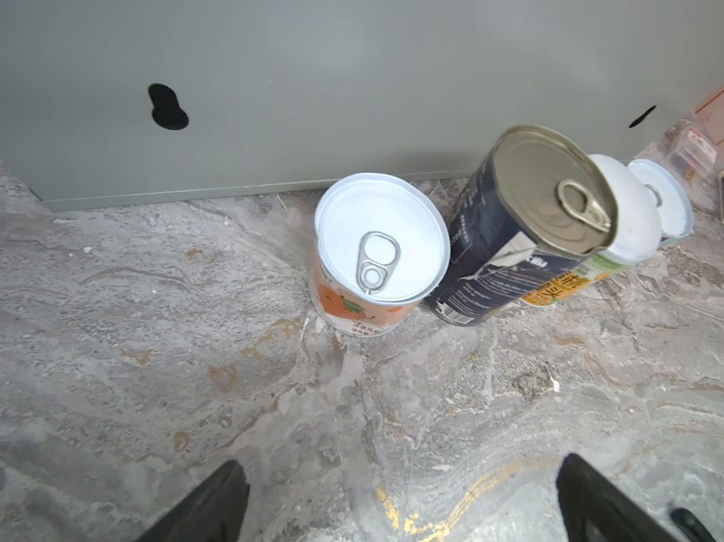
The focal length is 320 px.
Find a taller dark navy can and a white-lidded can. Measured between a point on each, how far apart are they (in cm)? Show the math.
Taller dark navy can: pixel (538, 214), depth: about 15.0 cm
White-lidded can: pixel (380, 263), depth: about 16.5 cm
Difference across the image: about 7.8 cm
Depth difference = 16.5 - 15.0 = 1.5 cm
Total distance = sqrt(difference across the image^2 + depth difference^2) = sqrt(7.8^2 + 1.5^2) = 7.9 cm
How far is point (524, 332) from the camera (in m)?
0.26
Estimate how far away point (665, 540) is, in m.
0.06
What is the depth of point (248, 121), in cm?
17.0
